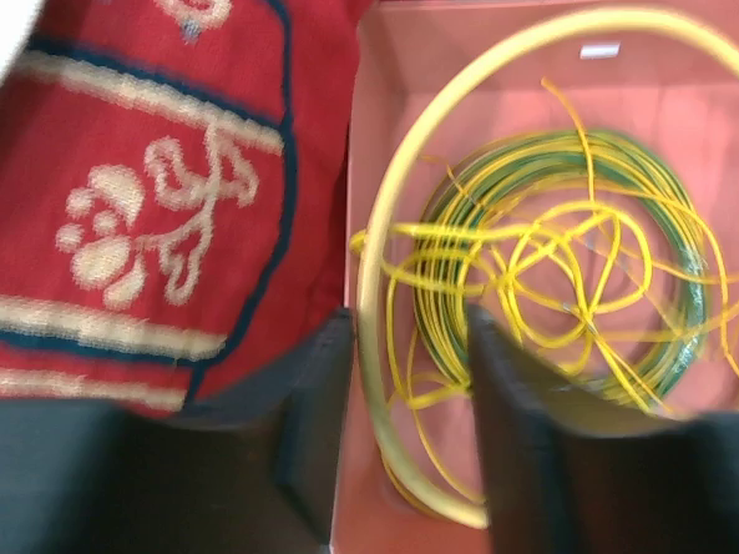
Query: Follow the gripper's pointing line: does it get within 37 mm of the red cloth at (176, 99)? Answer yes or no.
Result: no
